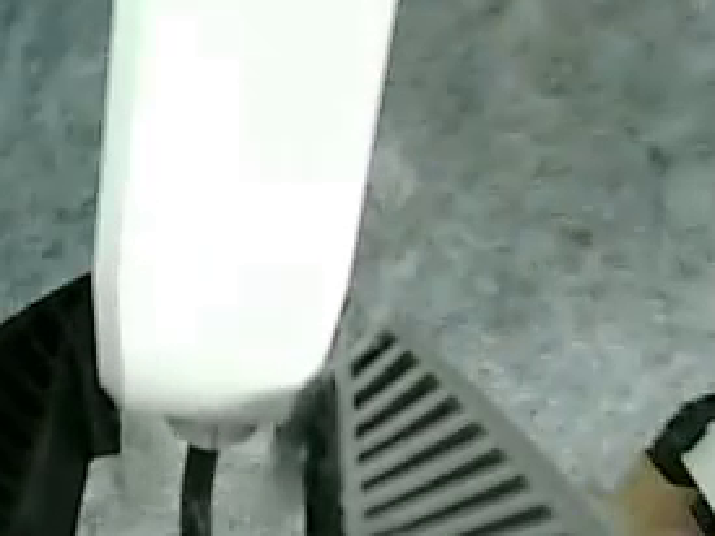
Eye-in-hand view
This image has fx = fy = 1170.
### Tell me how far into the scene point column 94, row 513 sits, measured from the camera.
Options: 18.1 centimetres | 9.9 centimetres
18.1 centimetres

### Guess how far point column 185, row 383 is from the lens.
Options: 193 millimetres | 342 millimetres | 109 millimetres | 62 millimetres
109 millimetres

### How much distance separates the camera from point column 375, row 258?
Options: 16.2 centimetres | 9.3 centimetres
16.2 centimetres

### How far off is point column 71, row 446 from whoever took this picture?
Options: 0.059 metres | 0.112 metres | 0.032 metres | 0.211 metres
0.112 metres

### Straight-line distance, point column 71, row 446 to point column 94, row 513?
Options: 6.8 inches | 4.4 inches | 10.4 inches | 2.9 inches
2.9 inches

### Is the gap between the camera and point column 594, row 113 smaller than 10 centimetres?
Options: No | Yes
No

